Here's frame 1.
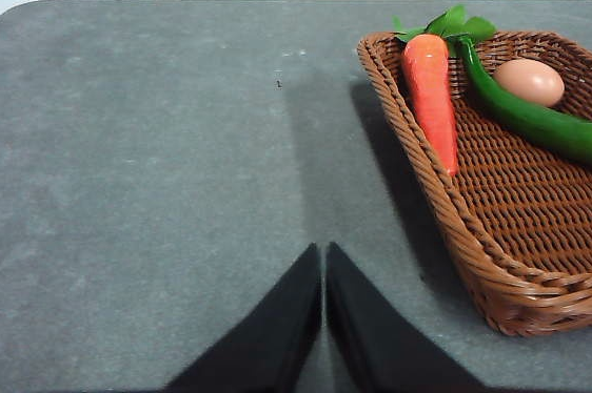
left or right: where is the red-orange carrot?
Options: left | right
right
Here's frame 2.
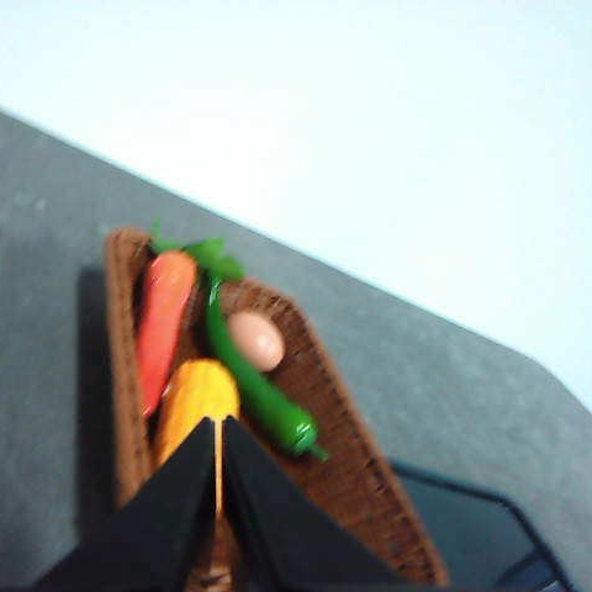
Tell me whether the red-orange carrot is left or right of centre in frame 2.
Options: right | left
left
